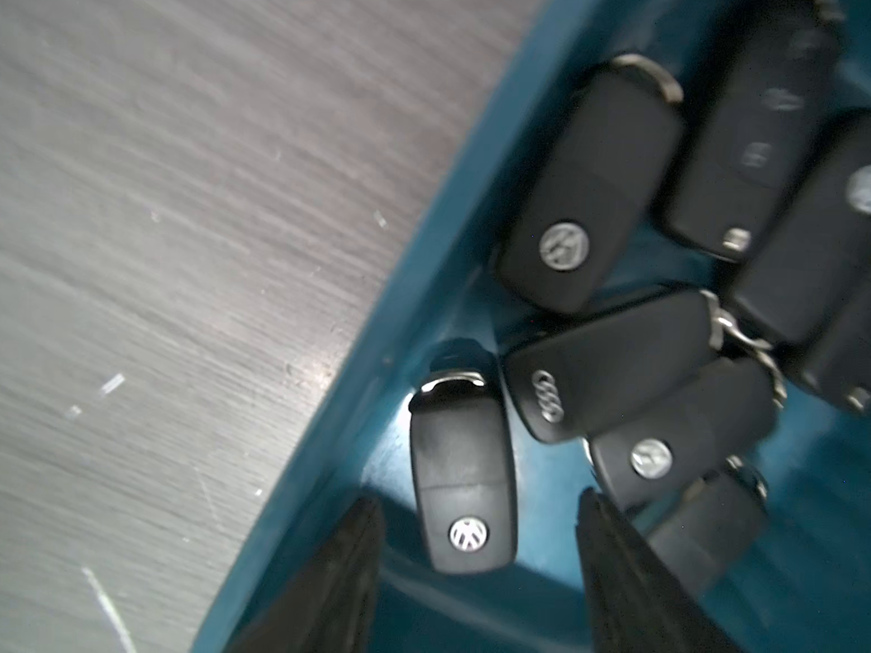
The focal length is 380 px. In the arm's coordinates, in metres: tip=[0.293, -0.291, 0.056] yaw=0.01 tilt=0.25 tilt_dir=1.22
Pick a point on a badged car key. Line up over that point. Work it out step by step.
Badged car key: at (463, 476)
Going straight down, the gripper lands at: (466, 467)
Error right in the image ≈ 0.000 m
Error up in the image ≈ -0.003 m
Image right, in the arm's axes = (cos(yaw), sin(yaw)) = (cos(0.01), sin(0.01)) = (1.000, 0.010)
Image up, in the arm's axes = (-sin(yaw), cos(yaw)) = (-0.010, 1.000)
Move = error right × image right + error up × image up = 0.000 × (1.000, 0.010) + (-0.003) × (-0.010, 1.000) = (0.000, -0.003) m
Target = tip + move = (0.293, -0.291) + (0.000, -0.003) = (0.293, -0.294) m
Length of the move = √(0.000² + (-0.003)²) = 0.003 m
Lined up to begin with (within 0.02 m)? 0.003 < 0.02, so yes
